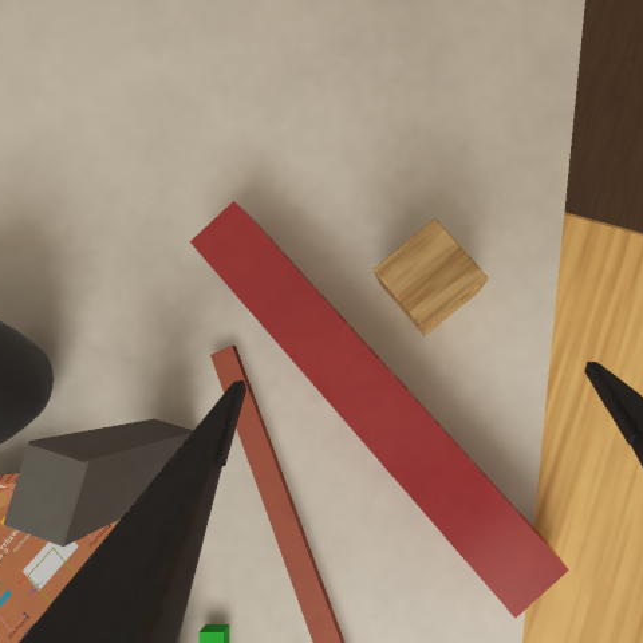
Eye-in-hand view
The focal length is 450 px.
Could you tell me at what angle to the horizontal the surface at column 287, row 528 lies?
0°
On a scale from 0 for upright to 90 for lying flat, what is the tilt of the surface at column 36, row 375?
20°
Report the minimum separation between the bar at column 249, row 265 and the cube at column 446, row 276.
0.02 m
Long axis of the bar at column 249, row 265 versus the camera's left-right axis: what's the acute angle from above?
48°
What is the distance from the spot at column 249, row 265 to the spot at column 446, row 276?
0.08 m
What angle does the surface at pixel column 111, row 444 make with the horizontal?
90°
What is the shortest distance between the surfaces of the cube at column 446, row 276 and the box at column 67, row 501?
0.11 m
